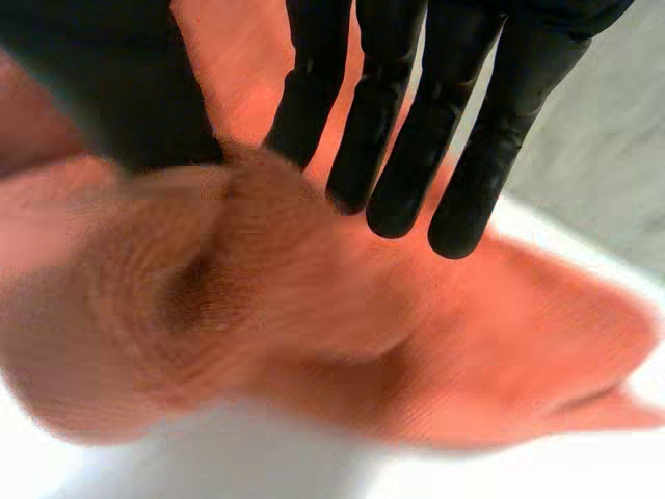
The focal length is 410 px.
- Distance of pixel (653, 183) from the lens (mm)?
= 563
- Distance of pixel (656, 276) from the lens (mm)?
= 576
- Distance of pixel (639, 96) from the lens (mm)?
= 556
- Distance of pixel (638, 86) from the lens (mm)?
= 556
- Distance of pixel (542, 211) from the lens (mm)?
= 650
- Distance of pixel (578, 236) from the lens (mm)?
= 589
